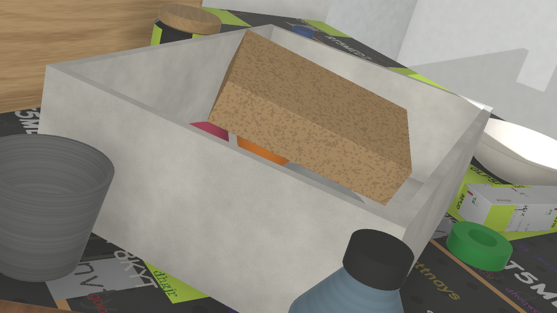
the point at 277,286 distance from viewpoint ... 46.4 centimeters
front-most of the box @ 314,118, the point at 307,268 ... The point at 307,268
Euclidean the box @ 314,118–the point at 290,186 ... 14.0 centimeters
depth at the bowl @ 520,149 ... 99.2 centimeters
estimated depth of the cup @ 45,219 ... 42.5 centimeters
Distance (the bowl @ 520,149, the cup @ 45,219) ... 77.2 centimeters
